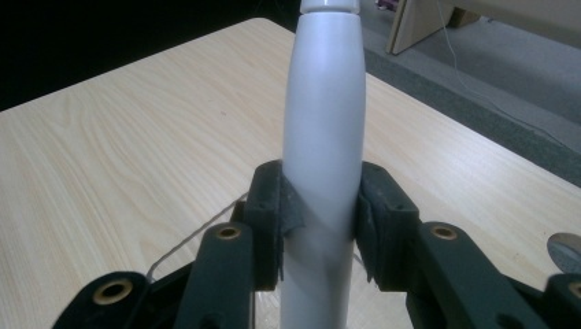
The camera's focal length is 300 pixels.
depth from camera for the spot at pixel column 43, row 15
about 0.473 meters
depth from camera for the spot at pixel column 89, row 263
about 0.251 meters
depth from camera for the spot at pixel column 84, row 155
about 0.328 meters
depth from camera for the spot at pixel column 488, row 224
about 0.275 meters
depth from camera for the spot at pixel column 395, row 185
about 0.086 meters
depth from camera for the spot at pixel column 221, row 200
about 0.290 meters
